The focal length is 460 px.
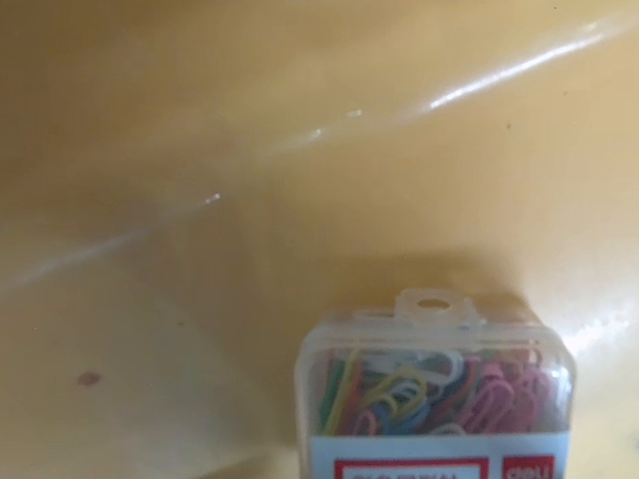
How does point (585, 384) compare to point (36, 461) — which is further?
point (36, 461)

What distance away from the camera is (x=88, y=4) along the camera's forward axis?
0.316 feet

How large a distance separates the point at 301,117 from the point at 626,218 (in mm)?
73

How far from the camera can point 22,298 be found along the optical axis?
0.111 metres

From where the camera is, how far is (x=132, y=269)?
0.351 feet

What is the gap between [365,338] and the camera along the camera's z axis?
80mm

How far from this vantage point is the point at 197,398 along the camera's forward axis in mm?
114

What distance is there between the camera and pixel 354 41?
90 mm

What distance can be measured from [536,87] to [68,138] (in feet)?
0.302

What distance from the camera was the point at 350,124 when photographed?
9.1 cm

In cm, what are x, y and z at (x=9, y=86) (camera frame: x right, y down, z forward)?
(-5.5, -2.7, 10.2)

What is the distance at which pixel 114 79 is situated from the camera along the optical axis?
100mm

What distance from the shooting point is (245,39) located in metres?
0.095

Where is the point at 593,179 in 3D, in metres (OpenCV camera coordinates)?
(0.059, -0.012, 0.088)

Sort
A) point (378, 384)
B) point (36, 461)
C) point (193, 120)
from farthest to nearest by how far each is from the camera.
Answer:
point (36, 461), point (193, 120), point (378, 384)

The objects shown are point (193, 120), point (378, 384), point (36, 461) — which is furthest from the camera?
point (36, 461)

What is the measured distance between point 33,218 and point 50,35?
0.109 ft

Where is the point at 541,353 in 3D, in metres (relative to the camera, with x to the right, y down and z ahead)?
(0.039, 0.019, 0.074)

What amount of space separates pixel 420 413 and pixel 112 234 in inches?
2.74

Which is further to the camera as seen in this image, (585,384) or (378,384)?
(585,384)

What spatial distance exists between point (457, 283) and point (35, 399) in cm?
9.6

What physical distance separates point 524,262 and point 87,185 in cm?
9.1
